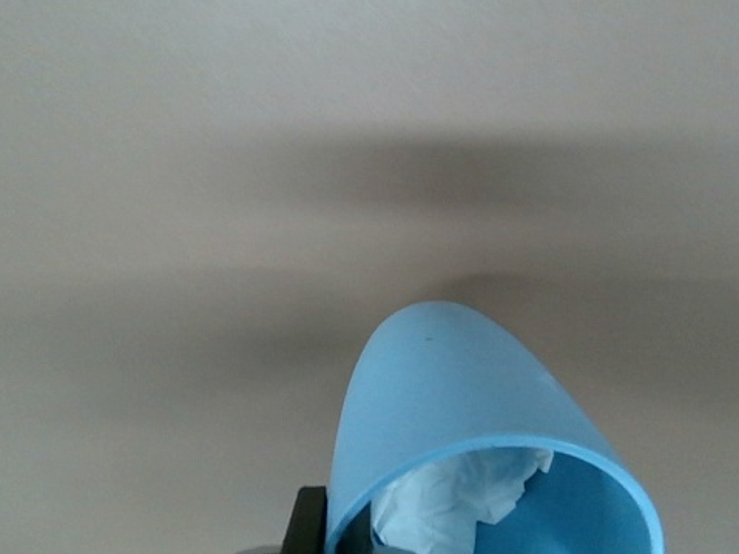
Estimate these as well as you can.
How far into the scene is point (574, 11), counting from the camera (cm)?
About 25.2 centimeters.
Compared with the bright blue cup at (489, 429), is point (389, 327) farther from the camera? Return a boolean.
true
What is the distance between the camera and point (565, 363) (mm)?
Its depth is about 312 millimeters.
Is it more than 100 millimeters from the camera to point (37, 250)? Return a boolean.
true
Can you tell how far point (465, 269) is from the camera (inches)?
Somewhere near 11.6 inches.
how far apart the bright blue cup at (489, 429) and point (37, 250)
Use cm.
approx 26.0 centimeters
